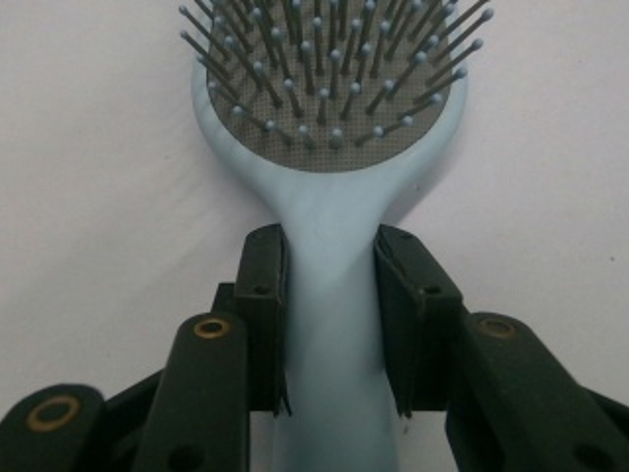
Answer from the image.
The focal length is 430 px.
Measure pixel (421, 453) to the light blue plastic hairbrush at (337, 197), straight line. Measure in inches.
2.4in
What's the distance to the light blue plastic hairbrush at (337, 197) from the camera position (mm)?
89mm
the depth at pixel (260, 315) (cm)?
7.1cm
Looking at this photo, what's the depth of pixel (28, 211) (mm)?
111mm
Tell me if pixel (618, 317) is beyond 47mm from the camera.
yes
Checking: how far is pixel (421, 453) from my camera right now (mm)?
99mm
